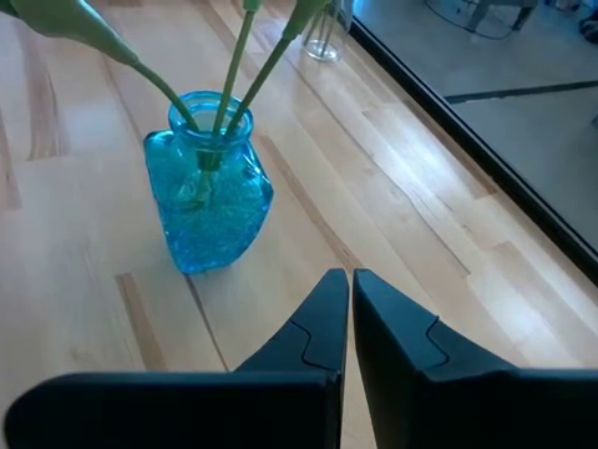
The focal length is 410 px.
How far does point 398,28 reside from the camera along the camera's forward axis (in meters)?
2.606

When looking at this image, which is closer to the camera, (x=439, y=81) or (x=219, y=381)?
(x=219, y=381)

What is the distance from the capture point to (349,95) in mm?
501

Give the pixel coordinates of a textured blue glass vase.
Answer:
(208, 198)

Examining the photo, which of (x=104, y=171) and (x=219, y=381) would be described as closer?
(x=219, y=381)

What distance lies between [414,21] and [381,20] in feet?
0.915

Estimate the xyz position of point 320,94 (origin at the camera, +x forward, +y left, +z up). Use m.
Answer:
(0.488, -0.027, 0.158)

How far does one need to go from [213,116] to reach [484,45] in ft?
10.228

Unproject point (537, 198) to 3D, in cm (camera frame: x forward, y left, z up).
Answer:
(43.0, -26.4, 2.8)

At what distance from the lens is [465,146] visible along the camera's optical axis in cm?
48.0

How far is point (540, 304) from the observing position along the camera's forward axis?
1.178 ft

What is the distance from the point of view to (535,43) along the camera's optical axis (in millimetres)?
3029

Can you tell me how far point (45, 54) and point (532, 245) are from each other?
0.538 meters

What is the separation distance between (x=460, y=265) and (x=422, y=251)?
0.123 ft

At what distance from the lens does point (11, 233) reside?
0.962ft

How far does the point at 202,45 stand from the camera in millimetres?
496

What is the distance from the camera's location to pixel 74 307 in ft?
0.889

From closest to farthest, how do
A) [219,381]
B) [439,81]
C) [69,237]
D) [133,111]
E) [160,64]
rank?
[219,381] → [69,237] → [133,111] → [160,64] → [439,81]
